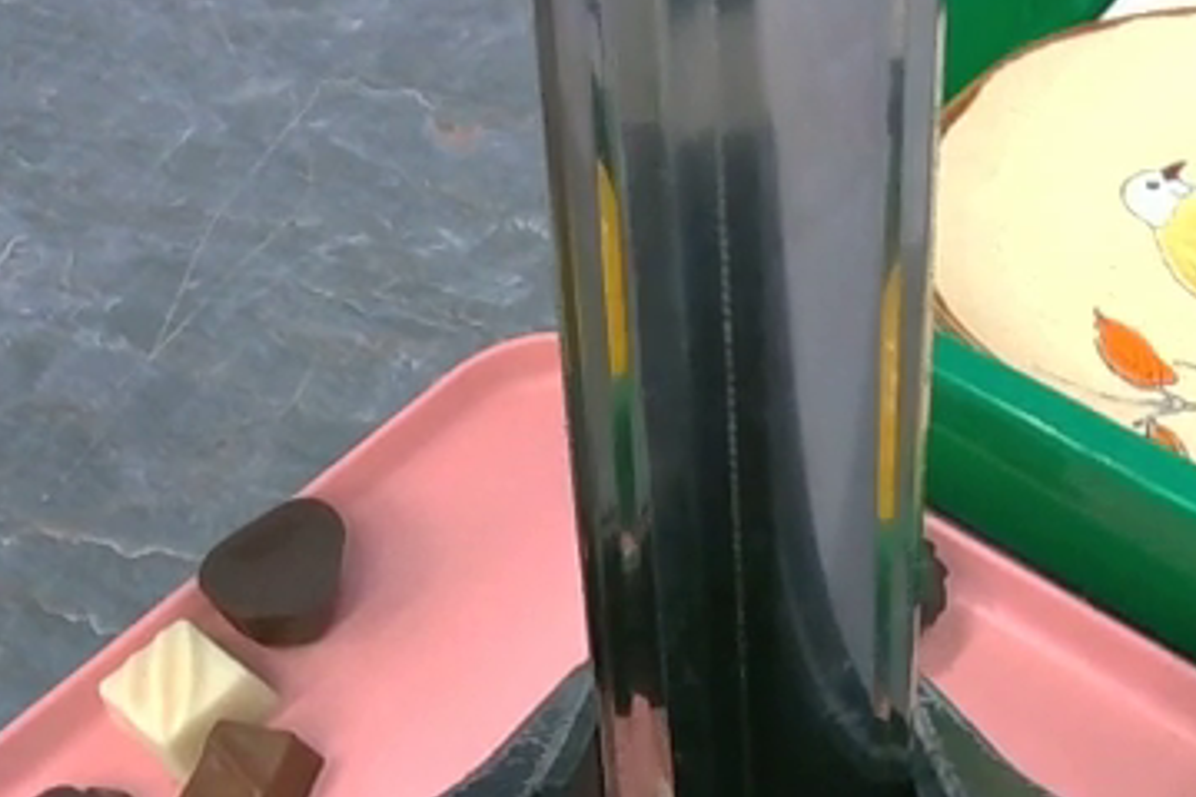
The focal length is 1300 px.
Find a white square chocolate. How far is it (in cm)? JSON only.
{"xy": [181, 682], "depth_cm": 27.4}
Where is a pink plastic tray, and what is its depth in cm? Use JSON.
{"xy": [460, 619], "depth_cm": 29.8}
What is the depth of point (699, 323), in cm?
8.4
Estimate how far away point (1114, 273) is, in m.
0.334
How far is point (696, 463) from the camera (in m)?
0.089
